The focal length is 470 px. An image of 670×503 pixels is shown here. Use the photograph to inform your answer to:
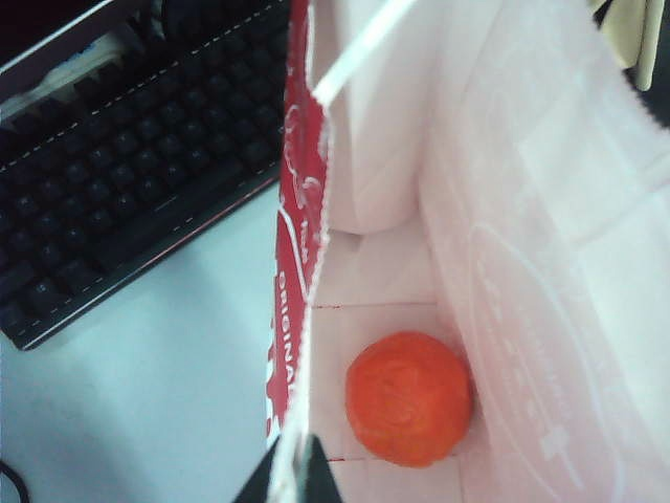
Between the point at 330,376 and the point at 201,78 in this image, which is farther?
the point at 201,78

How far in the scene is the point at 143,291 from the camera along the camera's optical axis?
348 millimetres

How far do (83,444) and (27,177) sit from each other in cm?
18.7

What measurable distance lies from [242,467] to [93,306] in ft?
0.500

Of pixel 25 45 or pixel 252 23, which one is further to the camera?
pixel 252 23

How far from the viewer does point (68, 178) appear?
33.4cm

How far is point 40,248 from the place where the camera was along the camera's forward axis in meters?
0.323

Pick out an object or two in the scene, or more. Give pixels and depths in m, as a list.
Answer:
- black keyboard (116,157): 0.341 m

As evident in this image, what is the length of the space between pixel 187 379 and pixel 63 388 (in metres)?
0.084

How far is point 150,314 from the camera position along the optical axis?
343mm

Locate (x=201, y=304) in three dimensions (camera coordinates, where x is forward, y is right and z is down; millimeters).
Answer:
(346, -104, 38)

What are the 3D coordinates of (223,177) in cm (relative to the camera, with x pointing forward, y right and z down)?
(34.4, -8.7, -5.4)

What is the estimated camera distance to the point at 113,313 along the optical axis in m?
0.343

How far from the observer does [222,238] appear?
36.1 cm

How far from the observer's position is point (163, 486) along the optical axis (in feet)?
1.018

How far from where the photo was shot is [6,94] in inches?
9.25

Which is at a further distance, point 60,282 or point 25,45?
point 60,282

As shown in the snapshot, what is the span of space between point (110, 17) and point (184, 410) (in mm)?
243
